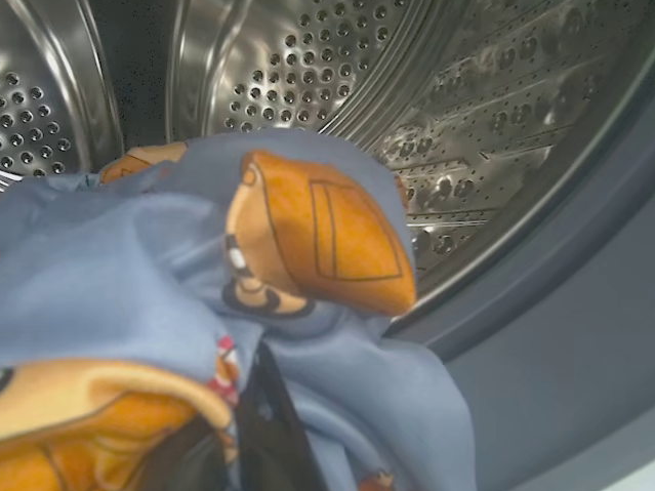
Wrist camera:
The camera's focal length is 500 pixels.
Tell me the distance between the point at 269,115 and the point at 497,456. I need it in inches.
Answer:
That's roughly 13in.
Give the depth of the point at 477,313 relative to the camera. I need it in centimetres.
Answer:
Looks like 19cm.
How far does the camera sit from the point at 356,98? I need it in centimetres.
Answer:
Estimated at 45cm.
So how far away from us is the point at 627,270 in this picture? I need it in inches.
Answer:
Roughly 7in from the viewpoint.
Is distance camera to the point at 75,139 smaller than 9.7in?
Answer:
nope
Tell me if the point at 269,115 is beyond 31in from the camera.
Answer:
nope
